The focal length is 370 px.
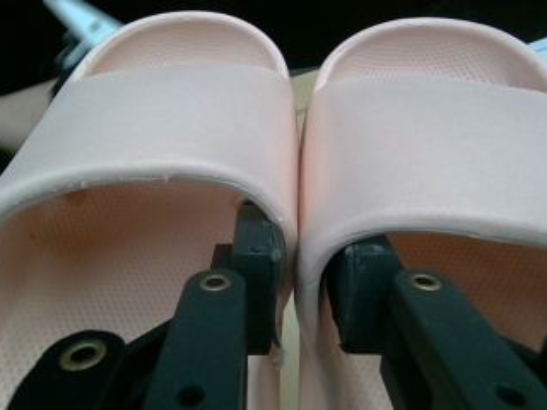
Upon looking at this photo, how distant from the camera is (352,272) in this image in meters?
0.074

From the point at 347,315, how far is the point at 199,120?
0.187ft

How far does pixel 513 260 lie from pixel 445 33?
8.9cm

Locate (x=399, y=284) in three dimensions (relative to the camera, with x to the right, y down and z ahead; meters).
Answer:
(0.023, 0.015, 0.070)

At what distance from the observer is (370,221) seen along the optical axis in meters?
0.075

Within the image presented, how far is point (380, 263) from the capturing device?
0.243ft

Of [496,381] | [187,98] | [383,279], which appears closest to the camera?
[496,381]

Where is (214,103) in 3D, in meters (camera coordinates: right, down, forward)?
(-0.016, -0.027, 0.097)

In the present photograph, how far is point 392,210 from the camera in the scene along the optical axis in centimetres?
7.3

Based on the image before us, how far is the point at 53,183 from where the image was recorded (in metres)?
0.079

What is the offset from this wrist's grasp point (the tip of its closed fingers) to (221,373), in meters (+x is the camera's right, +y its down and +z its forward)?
(-0.014, 0.014, -0.063)

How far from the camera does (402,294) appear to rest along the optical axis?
0.220 ft

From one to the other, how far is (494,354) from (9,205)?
0.316 ft

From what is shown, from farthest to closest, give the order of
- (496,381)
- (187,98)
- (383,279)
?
(187,98)
(383,279)
(496,381)

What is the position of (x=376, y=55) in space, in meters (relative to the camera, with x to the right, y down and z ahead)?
(0.042, -0.060, 0.150)

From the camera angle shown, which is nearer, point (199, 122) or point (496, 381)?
point (496, 381)

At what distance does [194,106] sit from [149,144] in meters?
0.018

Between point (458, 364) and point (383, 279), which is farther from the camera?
point (383, 279)

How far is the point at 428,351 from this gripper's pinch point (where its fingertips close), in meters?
0.061

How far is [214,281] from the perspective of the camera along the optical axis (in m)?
0.073

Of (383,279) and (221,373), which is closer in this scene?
(221,373)

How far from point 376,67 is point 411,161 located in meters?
0.087

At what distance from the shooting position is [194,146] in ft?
0.274

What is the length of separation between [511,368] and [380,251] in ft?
0.095

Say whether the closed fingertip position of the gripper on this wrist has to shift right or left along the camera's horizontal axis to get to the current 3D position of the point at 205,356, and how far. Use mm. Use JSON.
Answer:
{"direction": "left", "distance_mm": 17}

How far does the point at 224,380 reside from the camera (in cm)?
4.8
